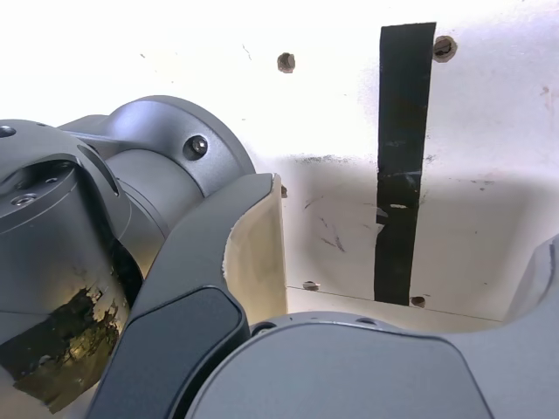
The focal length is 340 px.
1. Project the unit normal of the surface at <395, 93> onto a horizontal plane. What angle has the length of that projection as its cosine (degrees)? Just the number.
90
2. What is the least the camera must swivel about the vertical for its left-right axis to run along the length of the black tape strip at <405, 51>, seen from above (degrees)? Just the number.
83
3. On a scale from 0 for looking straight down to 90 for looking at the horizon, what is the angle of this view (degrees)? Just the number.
37
